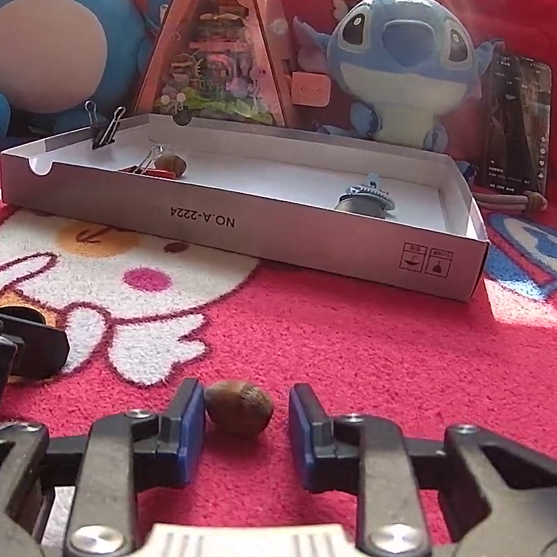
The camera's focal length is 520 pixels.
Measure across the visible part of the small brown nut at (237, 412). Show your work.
Actual size ≈ 1.7 cm
Edges: (235, 433), (241, 381)
Apparent size = √((241 − 235)² + (433 − 381)²) = 52 px
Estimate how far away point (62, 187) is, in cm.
29.3
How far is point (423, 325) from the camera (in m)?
0.228
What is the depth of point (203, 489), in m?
0.137
